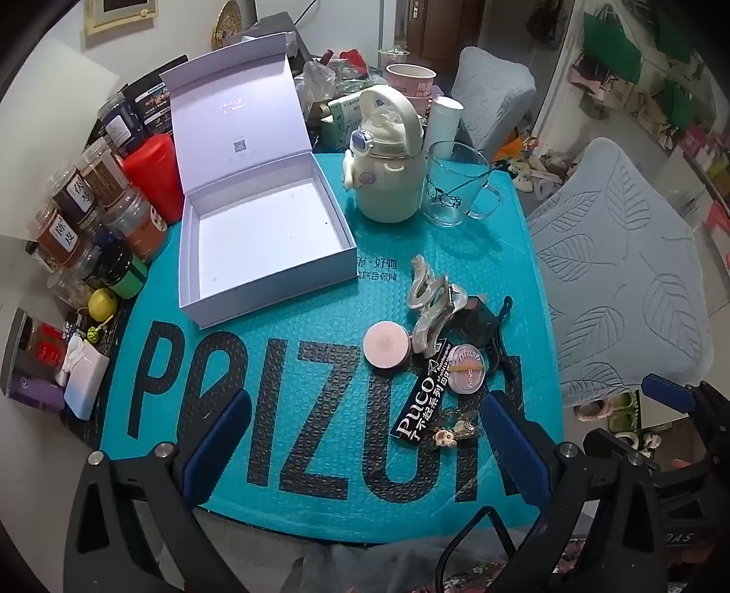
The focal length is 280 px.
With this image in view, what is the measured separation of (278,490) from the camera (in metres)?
0.243

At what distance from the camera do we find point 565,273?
0.404 meters

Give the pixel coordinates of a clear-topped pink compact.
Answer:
(466, 368)

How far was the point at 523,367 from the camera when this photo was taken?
0.304 metres

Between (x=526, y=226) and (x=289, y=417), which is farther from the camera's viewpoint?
(x=526, y=226)

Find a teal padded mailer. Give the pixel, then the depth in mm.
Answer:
(283,365), 308 mm

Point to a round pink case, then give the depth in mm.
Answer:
(386, 345), 291 mm

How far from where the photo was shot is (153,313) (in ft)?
1.099

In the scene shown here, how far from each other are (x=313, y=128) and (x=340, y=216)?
1.214 feet

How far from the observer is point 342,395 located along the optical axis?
0.295 metres

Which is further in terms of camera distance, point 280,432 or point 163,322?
point 163,322

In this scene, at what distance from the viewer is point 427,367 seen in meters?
0.295

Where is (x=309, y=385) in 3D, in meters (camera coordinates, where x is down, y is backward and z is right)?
(0.086, -0.299, -0.060)

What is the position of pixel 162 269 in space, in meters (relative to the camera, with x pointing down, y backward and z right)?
(-0.064, -0.370, -0.331)

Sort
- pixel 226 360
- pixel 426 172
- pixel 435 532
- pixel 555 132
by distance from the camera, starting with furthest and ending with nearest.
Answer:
1. pixel 555 132
2. pixel 426 172
3. pixel 226 360
4. pixel 435 532

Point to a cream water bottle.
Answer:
(388, 183)

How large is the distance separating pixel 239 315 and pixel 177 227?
24.9cm

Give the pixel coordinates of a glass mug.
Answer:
(456, 185)

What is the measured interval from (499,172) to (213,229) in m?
0.536

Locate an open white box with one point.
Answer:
[269,237]

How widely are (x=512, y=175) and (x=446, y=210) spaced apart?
66.14 inches

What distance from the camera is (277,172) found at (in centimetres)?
40.8

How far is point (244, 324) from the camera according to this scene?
1.080ft
